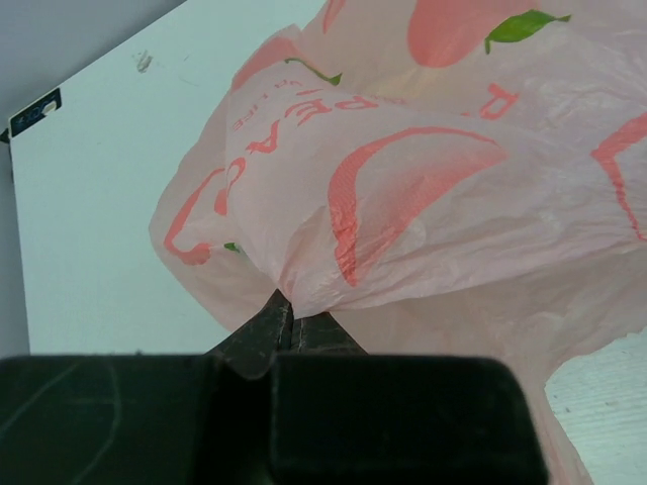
distance from camera to point x=60, y=61?
The depth is 55.4cm.
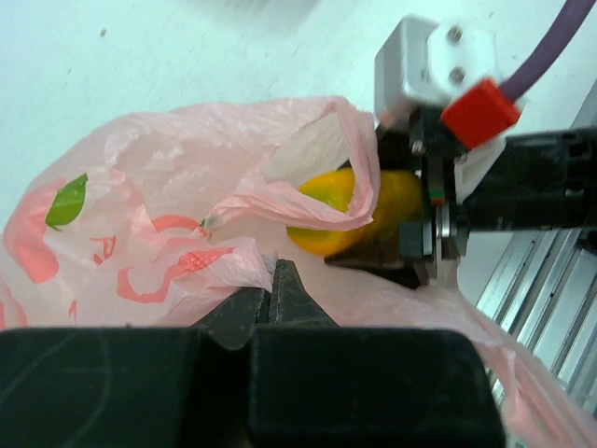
distance from camera to point x=332, y=150?
The depth is 27.8cm.
